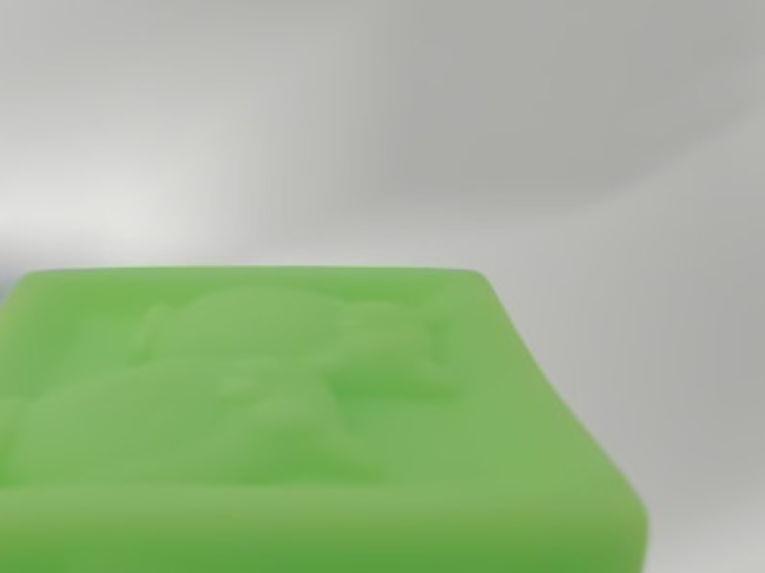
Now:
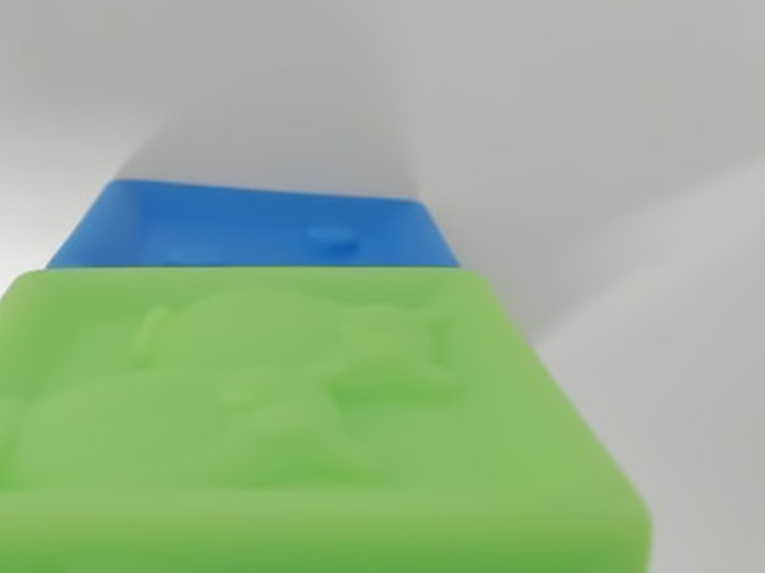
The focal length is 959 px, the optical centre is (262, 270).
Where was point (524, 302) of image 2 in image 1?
hidden
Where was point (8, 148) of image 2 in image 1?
out of view
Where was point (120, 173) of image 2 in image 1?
out of view
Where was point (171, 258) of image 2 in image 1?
out of view
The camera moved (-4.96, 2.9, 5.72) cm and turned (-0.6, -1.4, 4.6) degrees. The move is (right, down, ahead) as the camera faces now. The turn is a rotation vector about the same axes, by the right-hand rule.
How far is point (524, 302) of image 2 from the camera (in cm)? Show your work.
In image 1: hidden, so can't triangulate
Depth: about 16.8 cm
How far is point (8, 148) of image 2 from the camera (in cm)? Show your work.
In image 1: out of view, so can't triangulate
Depth: about 16.1 cm
